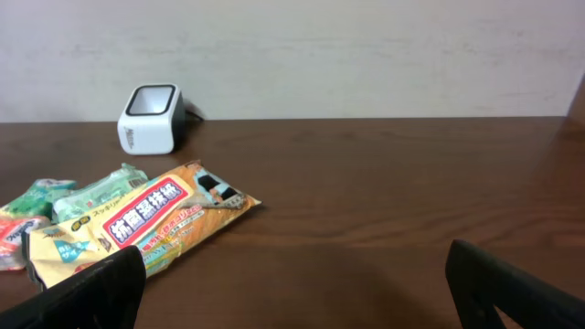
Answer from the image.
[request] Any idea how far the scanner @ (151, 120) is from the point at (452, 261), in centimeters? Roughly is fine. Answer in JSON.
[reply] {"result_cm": 48}
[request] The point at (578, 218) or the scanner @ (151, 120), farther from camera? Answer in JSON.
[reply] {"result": "scanner @ (151, 120)"}
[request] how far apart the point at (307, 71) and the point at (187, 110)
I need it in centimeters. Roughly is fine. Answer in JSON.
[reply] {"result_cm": 26}
